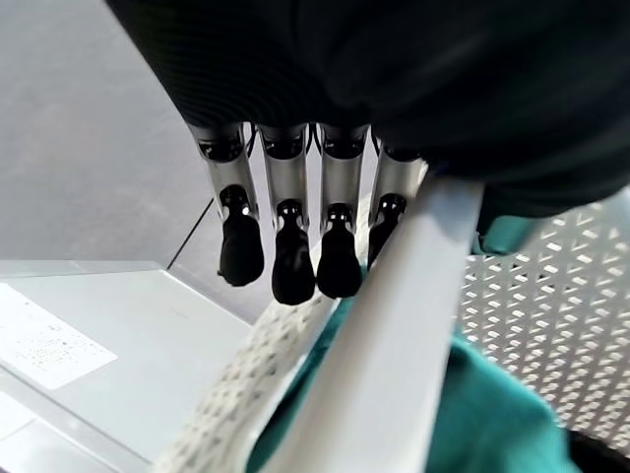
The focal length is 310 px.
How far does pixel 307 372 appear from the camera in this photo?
0.380 feet

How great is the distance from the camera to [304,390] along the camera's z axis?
113mm

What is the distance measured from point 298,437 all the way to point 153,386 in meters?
0.316

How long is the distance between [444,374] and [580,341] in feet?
0.574

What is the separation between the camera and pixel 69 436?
21.5cm

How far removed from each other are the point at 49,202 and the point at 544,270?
90.5 centimetres

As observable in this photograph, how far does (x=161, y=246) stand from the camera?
0.703 m

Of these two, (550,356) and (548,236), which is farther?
(550,356)

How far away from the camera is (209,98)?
0.249 ft

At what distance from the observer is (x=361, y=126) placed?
0.298 feet

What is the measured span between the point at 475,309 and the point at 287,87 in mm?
216

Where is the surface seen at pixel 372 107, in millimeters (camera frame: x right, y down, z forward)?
(11, -33, 69)

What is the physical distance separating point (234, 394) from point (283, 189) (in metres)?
0.093

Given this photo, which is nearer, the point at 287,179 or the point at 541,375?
the point at 287,179

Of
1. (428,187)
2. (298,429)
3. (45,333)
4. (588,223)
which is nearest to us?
(298,429)

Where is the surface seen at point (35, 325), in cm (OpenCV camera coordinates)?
(-26.3, 6.6, 28.1)

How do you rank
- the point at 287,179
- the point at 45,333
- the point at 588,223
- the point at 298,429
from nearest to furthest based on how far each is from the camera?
the point at 298,429 < the point at 287,179 < the point at 588,223 < the point at 45,333

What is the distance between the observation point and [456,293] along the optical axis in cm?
6.5

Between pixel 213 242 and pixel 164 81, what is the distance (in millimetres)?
677

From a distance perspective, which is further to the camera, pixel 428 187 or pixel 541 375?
pixel 541 375

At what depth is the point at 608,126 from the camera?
5.3 centimetres

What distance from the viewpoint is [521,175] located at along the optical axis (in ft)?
0.218

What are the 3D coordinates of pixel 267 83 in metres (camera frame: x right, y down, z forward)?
(-0.013, -0.039, 0.070)
